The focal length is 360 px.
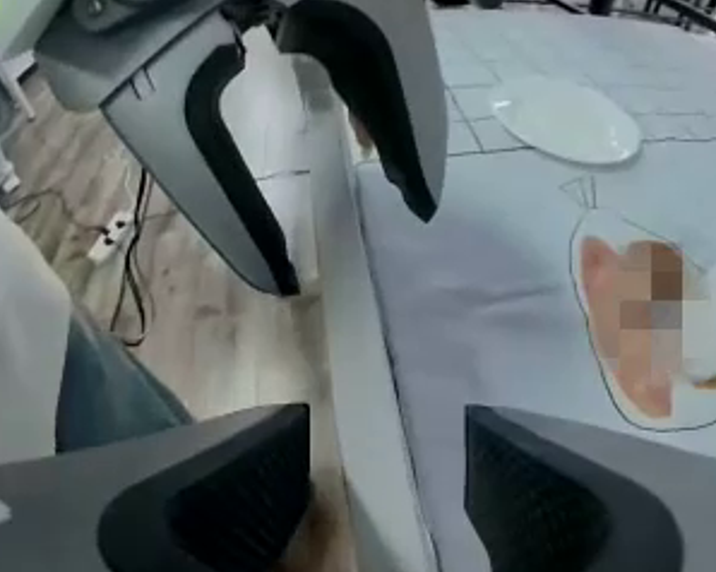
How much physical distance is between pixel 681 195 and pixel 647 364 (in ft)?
0.566

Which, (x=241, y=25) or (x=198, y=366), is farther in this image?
(x=198, y=366)

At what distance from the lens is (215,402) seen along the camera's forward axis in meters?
0.906

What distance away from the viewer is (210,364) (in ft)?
3.148

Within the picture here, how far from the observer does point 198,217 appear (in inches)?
4.48

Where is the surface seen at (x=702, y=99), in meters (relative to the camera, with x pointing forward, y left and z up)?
(0.313, -0.452, 0.228)

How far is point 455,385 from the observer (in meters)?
0.180

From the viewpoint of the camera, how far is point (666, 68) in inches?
14.13

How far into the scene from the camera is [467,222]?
9.24 inches

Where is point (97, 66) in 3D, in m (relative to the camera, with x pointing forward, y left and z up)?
(0.083, 0.079, 0.061)

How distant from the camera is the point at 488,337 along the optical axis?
0.627 ft

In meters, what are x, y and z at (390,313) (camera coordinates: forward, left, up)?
(0.205, -0.018, -0.016)

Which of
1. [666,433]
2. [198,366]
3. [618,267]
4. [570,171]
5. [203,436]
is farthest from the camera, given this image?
[198,366]

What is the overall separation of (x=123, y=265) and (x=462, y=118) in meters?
1.239

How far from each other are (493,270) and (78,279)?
1.393 m

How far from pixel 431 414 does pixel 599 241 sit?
0.163m

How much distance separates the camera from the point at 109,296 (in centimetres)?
108.2

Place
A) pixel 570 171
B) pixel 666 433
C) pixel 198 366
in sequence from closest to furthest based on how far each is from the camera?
pixel 666 433 < pixel 570 171 < pixel 198 366

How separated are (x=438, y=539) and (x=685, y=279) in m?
0.222

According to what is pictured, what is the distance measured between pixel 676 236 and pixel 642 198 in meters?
0.042

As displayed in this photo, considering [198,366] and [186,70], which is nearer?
[186,70]

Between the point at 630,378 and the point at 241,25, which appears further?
the point at 630,378

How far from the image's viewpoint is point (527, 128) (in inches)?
11.08
